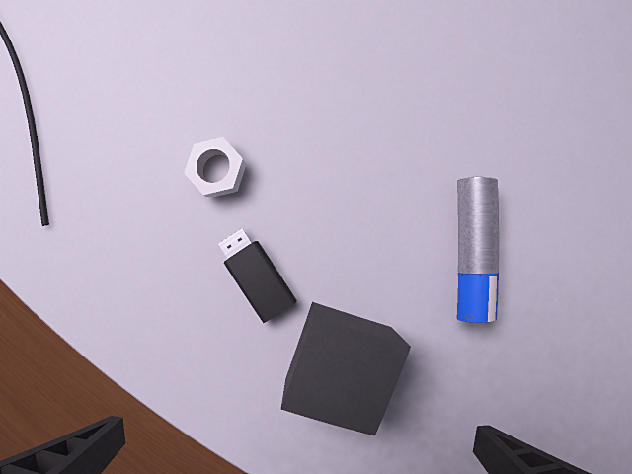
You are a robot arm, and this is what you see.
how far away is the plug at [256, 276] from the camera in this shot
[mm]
~198 millimeters.
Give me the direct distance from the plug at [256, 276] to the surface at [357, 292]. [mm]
~51 millimeters.
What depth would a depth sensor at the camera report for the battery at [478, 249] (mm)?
~190 millimeters.
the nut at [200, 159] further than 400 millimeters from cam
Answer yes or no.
No.
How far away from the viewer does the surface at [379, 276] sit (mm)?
~209 millimeters.
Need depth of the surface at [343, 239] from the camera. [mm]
~209 millimeters.
